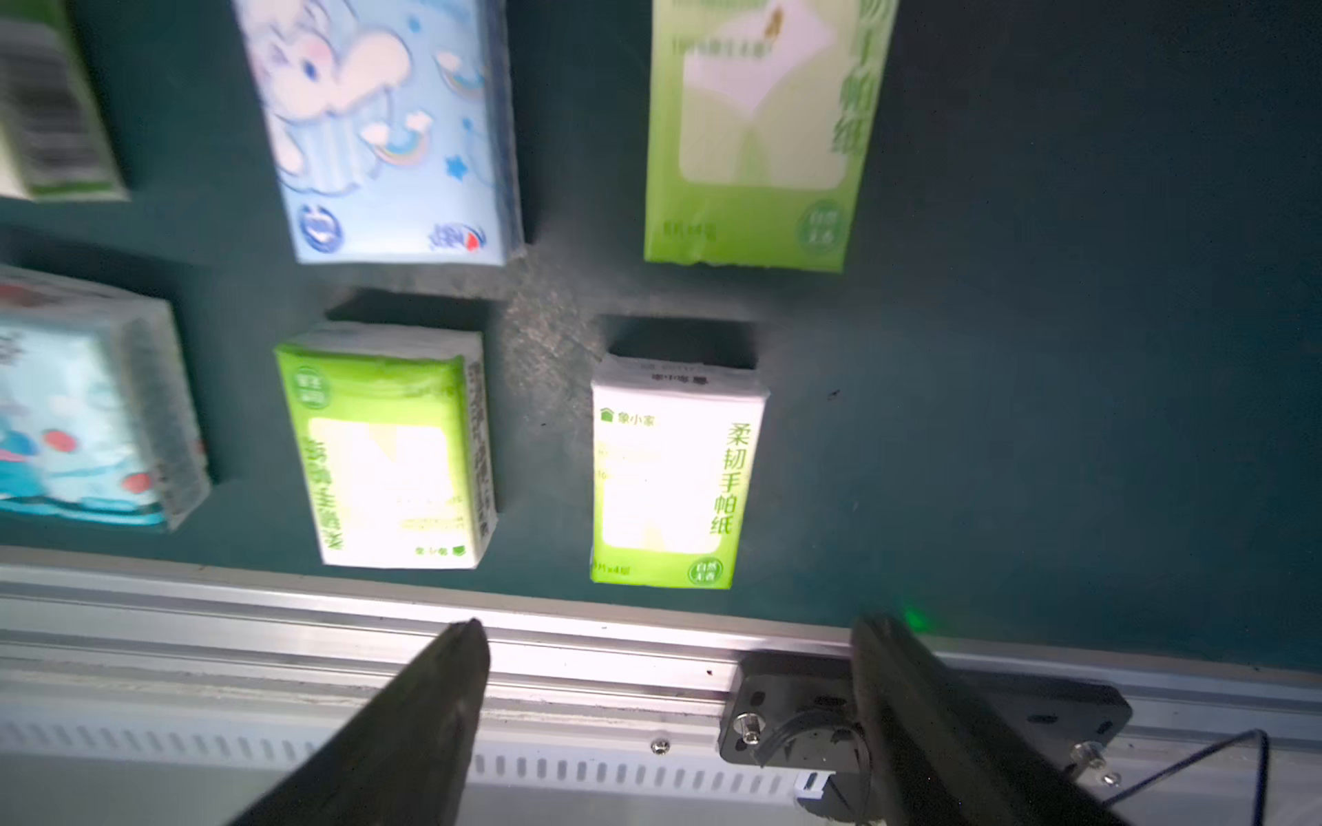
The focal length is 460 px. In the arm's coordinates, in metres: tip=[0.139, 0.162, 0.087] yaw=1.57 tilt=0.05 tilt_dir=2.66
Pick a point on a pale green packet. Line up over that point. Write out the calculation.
Pale green packet: pixel (677, 417)
Where the gripper would land: (660, 483)
Error right in the image: about 0.005 m
Error up in the image: about 0.021 m
Image right, in the arm's axes = (cos(yaw), sin(yaw)) = (cos(1.57), sin(1.57)) = (0.001, 1.000)
Image up, in the arm's axes = (-sin(yaw), cos(yaw)) = (-1.000, 0.001)
Move = error right * image right + error up * image up = 0.005 * (0.001, 1.000) + 0.021 * (-1.000, 0.001) = (-0.021, 0.005) m
Goal = tip + move = (0.139, 0.162) + (-0.021, 0.005) = (0.118, 0.167) m
Length of the move = sqrt((-0.021)^2 + 0.005^2) = 0.022 m
Already lined up (within 0.02 m)? 0.022 >= 0.02, so no
